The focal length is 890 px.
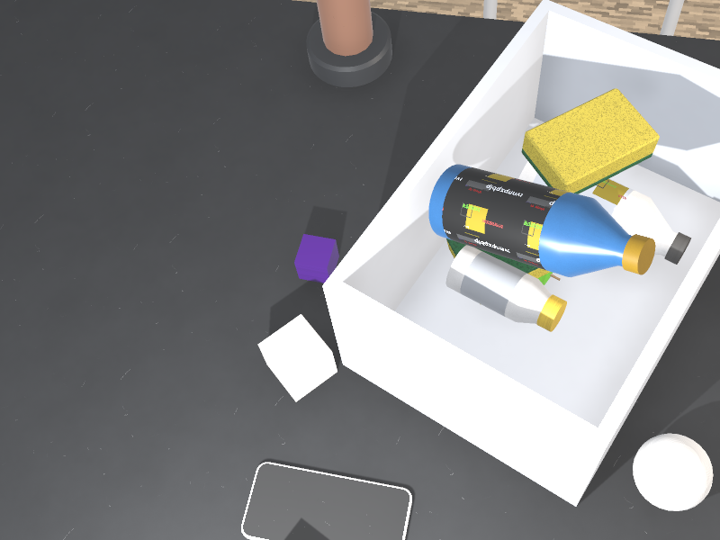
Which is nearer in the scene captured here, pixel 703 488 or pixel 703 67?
pixel 703 488

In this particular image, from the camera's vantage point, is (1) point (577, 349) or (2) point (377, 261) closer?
(2) point (377, 261)

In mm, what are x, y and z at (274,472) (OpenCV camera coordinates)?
(-80, 191, 839)

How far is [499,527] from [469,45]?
0.579 m

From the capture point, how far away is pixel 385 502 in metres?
0.817

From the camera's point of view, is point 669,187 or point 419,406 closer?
point 419,406

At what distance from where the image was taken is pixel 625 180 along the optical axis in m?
0.969

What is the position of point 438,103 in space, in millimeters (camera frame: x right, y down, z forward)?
(93, -196, 1046)

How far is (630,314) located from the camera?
2.927 feet

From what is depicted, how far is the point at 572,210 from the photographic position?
0.711m

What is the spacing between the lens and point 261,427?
0.871 metres

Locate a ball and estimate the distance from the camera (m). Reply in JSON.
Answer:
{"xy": [672, 472], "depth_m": 0.753}

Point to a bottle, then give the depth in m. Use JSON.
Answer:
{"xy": [533, 224], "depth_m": 0.724}

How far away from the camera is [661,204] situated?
95.1cm

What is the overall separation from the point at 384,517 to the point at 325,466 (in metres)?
0.077

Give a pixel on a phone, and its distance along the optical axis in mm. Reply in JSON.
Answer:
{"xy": [322, 507], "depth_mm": 820}

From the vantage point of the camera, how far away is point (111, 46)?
3.725 ft

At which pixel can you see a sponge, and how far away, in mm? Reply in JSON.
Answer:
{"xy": [589, 143], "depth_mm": 831}

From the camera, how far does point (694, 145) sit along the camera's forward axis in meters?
0.902

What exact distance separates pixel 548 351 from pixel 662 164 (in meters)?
0.248

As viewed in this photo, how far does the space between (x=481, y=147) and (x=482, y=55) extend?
0.224 metres
